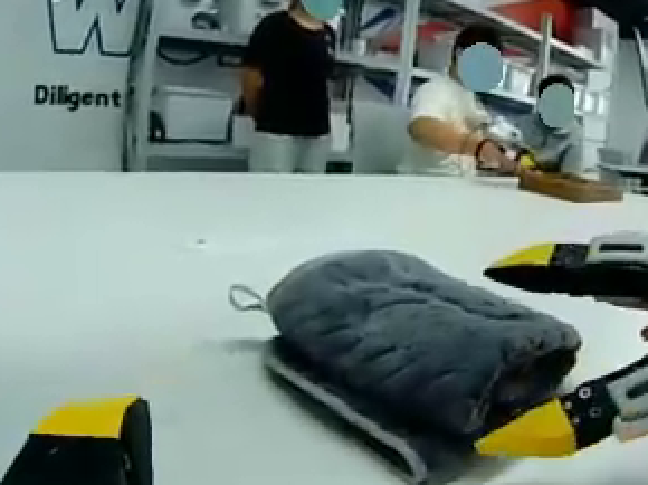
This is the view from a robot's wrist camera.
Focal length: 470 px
Input: How far off is pixel column 452, row 300 from whoever took this picture in cm?
Output: 30.2 centimetres or so.
Input: How far from pixel column 597, row 92 is pixel column 378, row 483 in cm?
Output: Around 532.0 centimetres.
Input: Let me know the depth of pixel column 271, row 141. In cm, please.
Output: Depth: 202.0 centimetres.
Input: Distance from pixel column 271, row 141 to pixel column 539, row 410 in cm?
Output: Straight line: 192.6 centimetres.
Input: From the camera, how far is pixel column 32, row 231 in cm?
Output: 54.7 centimetres, roughly.
Input: Give the depth of pixel column 378, row 483 relative to the camera. In cm, please.
Output: Approximately 21.5 centimetres.
Input: In this photo, does pixel column 539, row 410 lie less than 10 centimetres from the point the shot was taken from? Reply YES or NO.
Output: NO
Input: dist pixel column 32, row 231 to pixel column 5, row 101 in cm?
Output: They're about 218.5 centimetres apart.
